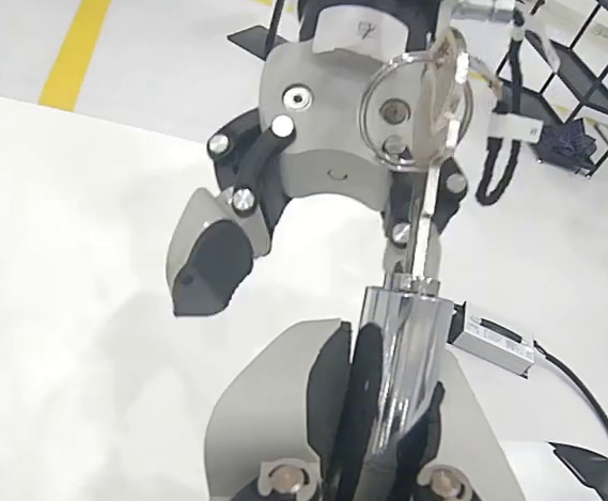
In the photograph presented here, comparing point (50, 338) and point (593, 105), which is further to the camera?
point (593, 105)

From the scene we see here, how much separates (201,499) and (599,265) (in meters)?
2.314

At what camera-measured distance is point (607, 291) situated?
6.763 ft

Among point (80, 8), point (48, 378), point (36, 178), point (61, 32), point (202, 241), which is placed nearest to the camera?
point (202, 241)

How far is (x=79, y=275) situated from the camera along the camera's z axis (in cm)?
45.1

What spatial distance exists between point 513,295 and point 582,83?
60.51 inches

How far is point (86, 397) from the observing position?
0.370 meters

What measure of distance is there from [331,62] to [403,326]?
0.141 m

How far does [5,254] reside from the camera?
443 millimetres

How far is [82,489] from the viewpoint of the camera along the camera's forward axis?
320 mm

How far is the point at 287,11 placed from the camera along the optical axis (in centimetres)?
293.7

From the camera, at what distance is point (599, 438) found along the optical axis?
1391 millimetres

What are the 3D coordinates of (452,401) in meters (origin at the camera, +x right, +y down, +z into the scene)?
(0.032, 0.032, 0.106)

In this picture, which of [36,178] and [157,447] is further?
[36,178]

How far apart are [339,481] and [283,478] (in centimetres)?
2.7

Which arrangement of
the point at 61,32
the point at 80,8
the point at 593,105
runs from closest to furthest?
1. the point at 61,32
2. the point at 80,8
3. the point at 593,105

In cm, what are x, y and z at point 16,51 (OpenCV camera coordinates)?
(-94.9, -64.9, 187.6)

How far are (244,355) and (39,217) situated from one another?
0.223 metres

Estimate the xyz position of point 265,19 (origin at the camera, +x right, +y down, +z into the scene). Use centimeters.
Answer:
(-18.1, -110.5, 275.6)

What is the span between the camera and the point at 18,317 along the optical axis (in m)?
0.402

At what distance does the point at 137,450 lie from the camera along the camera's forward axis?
13.84 inches

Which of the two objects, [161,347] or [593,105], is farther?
[593,105]

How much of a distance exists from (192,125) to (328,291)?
4.895ft
